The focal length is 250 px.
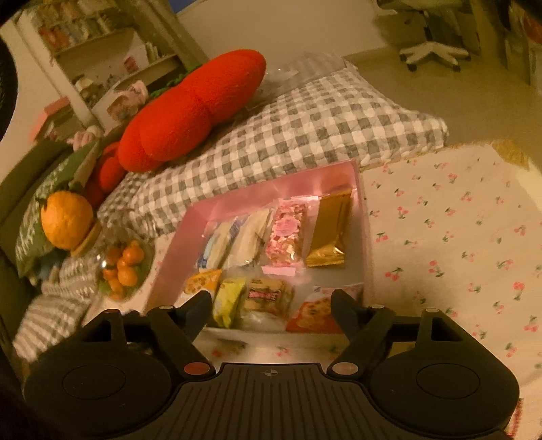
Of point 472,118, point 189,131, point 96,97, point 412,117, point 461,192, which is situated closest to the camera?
point 461,192

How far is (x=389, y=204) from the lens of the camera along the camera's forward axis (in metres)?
0.26

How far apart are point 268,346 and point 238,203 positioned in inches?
8.13

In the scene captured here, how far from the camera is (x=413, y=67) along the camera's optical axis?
118.2cm

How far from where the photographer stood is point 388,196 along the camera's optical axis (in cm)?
27.1

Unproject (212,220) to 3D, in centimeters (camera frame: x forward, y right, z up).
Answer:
(39.4, -9.4, 2.1)

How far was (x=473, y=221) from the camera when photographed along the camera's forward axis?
19.8 cm

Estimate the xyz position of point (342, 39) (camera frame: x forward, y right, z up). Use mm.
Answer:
(1508, 563, 1537)

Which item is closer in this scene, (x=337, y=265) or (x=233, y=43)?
(x=337, y=265)

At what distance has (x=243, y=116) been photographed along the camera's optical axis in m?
0.44

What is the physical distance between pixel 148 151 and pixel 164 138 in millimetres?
44

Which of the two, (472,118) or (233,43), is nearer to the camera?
(472,118)

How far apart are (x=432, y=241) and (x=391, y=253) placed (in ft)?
0.14

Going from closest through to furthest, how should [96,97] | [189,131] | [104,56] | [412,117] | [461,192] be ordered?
[461,192] < [412,117] < [189,131] < [96,97] < [104,56]

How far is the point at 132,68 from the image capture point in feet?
4.99

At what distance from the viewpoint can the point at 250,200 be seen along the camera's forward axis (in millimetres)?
345

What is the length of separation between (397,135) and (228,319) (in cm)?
30.9

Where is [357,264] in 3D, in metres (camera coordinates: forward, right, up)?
(0.236, 0.084, -0.030)

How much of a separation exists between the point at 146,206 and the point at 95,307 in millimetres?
230

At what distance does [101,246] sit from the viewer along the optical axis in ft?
1.15

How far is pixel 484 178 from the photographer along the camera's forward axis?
21.6 centimetres

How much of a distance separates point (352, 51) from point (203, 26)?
123.7 centimetres
